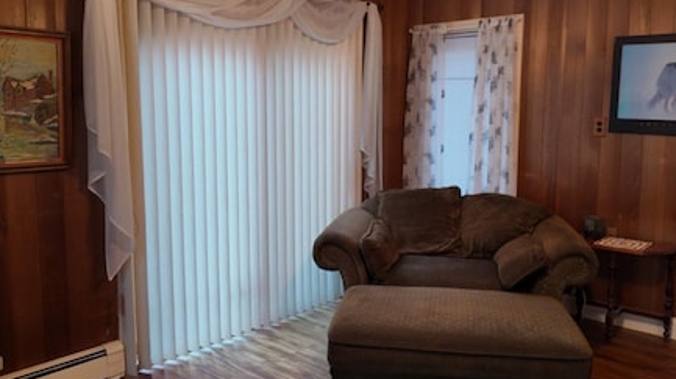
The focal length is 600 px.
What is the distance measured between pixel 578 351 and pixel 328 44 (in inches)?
101

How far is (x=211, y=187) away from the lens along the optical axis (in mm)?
3542

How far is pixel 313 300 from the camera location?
4342mm

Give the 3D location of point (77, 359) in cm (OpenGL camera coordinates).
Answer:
(-132, -86, -306)

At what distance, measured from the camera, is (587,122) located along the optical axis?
156 inches

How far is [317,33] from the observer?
3.99 m

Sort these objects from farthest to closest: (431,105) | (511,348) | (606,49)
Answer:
(431,105), (606,49), (511,348)

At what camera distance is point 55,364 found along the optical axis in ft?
9.81

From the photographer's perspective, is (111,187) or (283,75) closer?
(111,187)

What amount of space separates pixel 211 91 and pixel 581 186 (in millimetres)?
2513

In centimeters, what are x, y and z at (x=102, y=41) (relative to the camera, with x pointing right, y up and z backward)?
(-112, 70, -281)

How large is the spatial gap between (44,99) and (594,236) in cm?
328

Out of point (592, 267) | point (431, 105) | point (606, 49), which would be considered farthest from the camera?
point (431, 105)

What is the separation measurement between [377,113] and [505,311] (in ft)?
6.82

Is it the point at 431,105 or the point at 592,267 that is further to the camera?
the point at 431,105

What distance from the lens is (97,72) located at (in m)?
2.81

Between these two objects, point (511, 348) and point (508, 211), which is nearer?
point (511, 348)

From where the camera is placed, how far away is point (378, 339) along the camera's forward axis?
2656 millimetres

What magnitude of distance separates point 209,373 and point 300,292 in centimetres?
107

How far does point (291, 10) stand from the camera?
376 cm

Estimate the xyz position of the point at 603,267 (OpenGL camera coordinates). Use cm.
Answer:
(176, -52, -399)

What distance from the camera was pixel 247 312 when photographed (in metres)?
3.86

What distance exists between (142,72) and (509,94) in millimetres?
2499
